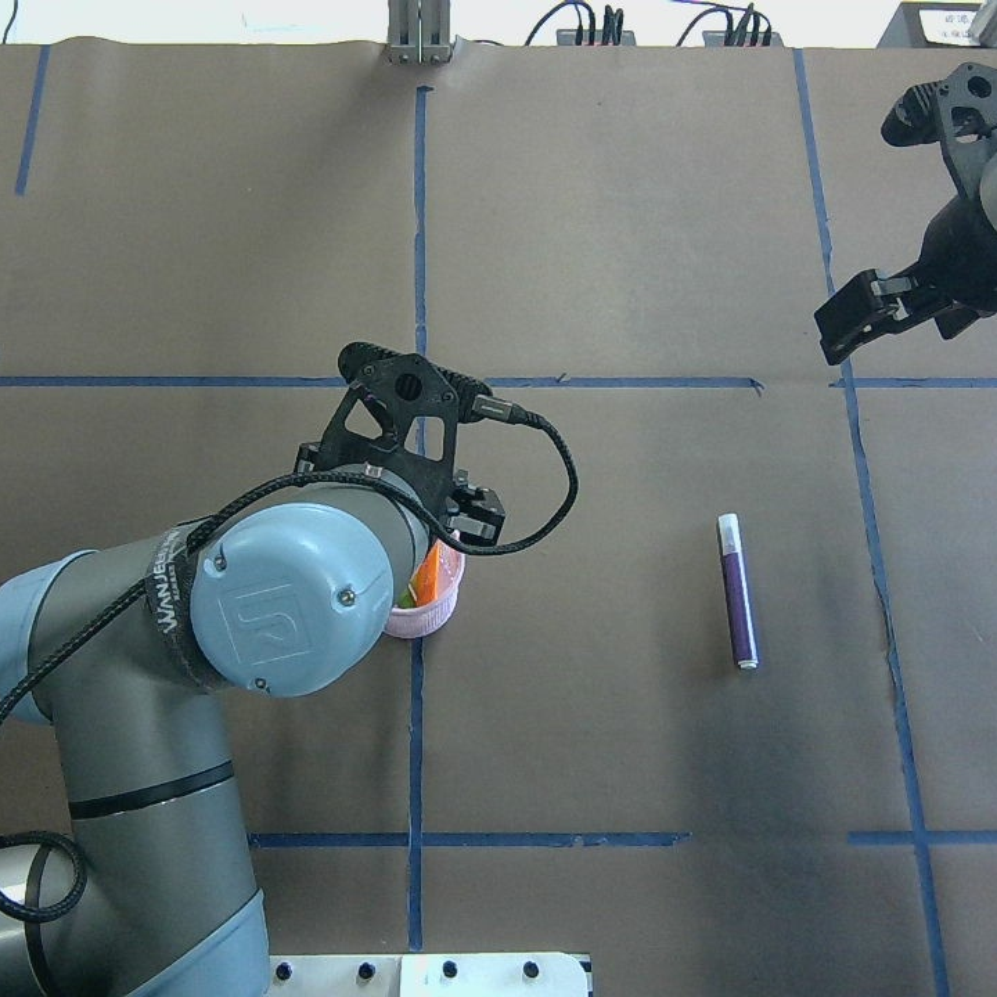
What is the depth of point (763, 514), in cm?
85.7
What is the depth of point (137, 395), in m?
0.891
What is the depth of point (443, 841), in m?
0.759
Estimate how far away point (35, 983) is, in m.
0.417
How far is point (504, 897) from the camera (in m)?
0.740
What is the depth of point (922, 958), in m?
0.730
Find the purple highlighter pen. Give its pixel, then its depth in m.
(731, 539), 0.837 m
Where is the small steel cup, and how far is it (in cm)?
(996, 22), 107.6 cm
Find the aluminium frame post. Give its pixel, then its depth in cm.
(418, 31), 99.2 cm
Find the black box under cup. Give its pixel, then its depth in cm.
(917, 27), 109.8 cm
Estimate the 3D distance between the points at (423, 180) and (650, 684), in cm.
54.1
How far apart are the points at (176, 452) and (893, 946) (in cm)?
70.8
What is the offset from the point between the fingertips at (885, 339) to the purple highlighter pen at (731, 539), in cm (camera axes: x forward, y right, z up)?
13.1, -7.3, -15.1
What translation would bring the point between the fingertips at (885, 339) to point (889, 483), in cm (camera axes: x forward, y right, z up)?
15.6, 7.5, -10.3
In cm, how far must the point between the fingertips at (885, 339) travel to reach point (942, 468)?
22.3
